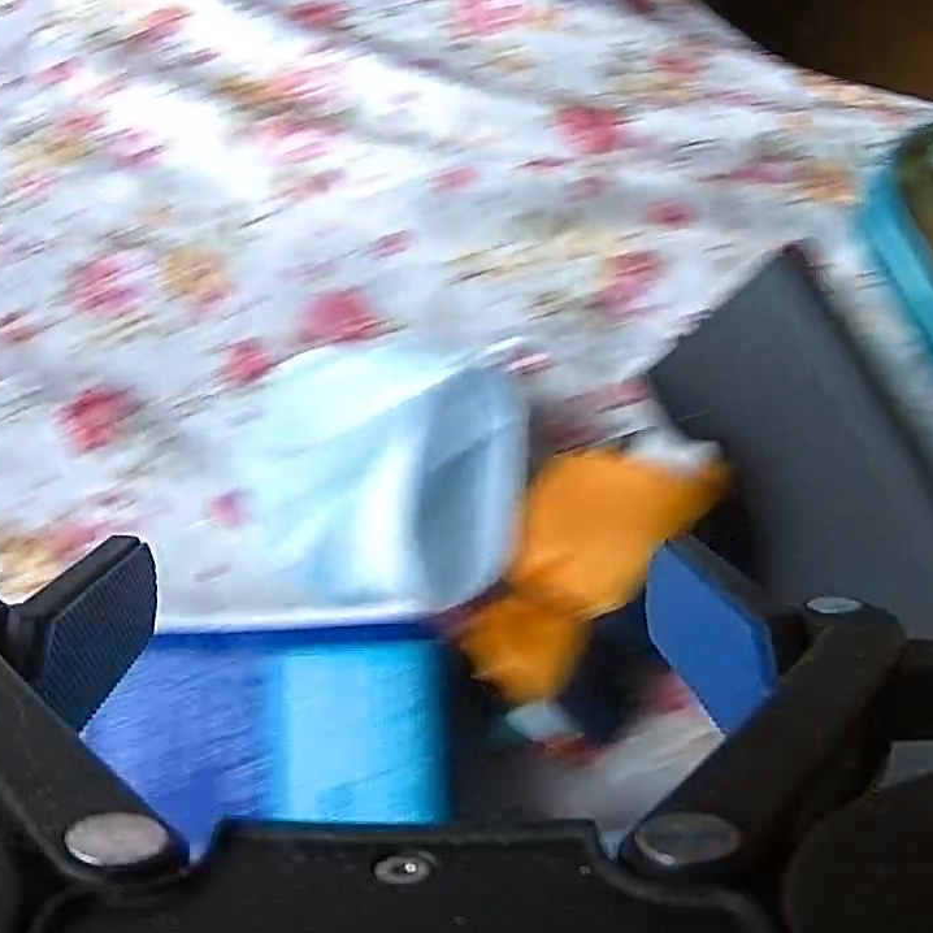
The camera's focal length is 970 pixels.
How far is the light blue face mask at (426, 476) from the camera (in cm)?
27.1
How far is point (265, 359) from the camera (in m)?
0.312
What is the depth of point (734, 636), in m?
0.104
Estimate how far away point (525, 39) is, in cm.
36.8
